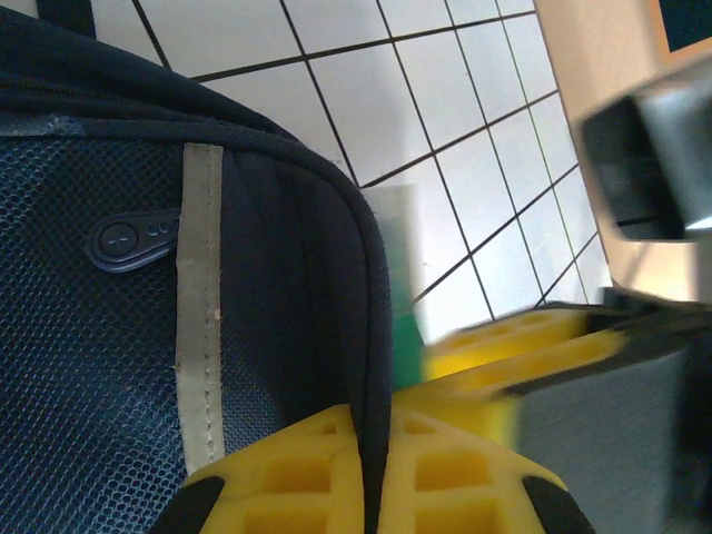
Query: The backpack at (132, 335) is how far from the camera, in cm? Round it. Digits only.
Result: 16
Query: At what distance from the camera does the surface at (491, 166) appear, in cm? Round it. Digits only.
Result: 45
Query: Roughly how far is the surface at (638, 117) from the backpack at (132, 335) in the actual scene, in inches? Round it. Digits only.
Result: 7
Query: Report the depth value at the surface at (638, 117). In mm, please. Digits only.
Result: 114
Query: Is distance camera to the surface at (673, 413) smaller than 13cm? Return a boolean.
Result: True
